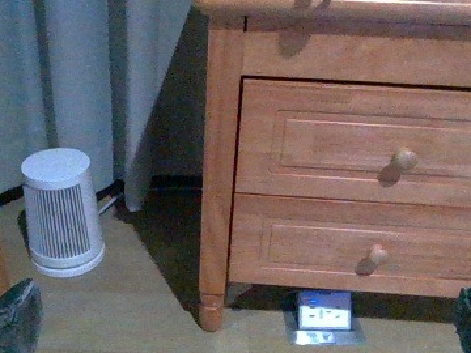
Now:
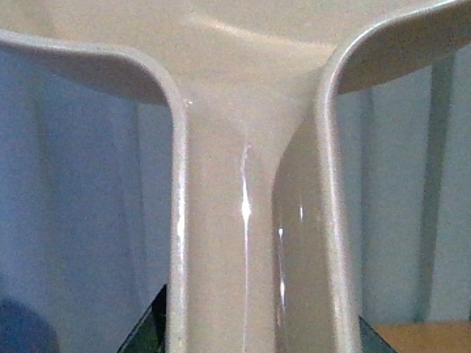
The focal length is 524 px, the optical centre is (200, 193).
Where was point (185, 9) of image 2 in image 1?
out of view
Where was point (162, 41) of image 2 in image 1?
out of view
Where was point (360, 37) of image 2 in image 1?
out of view
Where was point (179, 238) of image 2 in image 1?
moved
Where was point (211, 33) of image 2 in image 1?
out of view
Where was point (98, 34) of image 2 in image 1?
out of view
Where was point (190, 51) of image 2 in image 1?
out of view
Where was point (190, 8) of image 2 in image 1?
out of view
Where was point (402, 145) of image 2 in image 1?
out of view
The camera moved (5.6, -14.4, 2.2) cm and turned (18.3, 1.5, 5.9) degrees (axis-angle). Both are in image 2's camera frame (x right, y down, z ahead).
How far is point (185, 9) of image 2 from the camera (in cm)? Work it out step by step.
Match in image 1: out of view, so can't triangulate
Estimated depth ≈ 17.2 cm
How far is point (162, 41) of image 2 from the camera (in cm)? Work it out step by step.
Match in image 1: out of view, so can't triangulate
Estimated depth ≈ 16.9 cm
